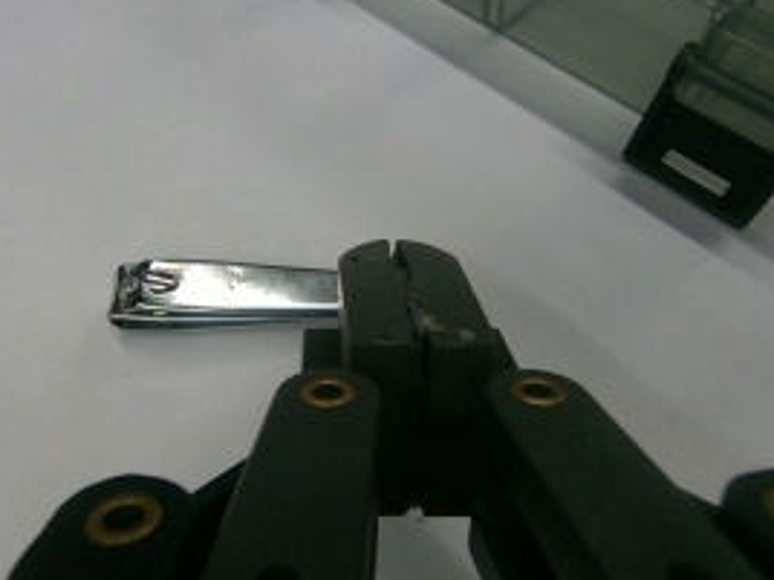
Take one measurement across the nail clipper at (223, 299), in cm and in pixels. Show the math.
True span ≈ 1.3 cm
Edge pixels: (223, 260), (224, 323)
Apparent span = √((224 - 223)² + (323 - 260)²) = 63 px
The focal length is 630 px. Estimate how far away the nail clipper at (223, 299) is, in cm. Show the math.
Distance = focal length · true span / apparent span = 630 · 1.3 / 63 = 13.0 cm
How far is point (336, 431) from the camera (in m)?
0.064
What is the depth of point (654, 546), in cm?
5.0
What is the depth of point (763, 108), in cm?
10.3
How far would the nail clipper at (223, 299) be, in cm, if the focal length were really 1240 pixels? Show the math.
Distance = focal length · true span / apparent span = 1240 · 1.3 / 63 = 25.6 cm
